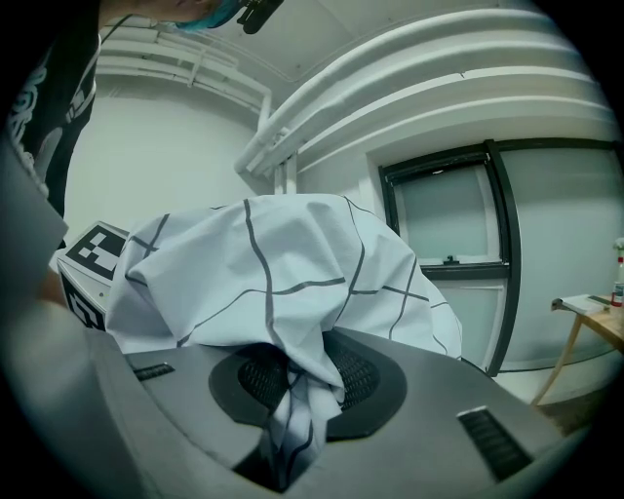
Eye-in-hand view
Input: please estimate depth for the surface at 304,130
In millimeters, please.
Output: 872 millimeters
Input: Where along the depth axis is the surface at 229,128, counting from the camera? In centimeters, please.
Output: 120.2 centimeters
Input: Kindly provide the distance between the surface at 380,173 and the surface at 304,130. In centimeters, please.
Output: 68.5 centimeters
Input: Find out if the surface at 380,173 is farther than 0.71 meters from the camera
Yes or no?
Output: Yes
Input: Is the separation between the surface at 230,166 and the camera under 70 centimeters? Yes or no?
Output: No
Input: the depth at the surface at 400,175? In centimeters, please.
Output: 97.2 centimeters
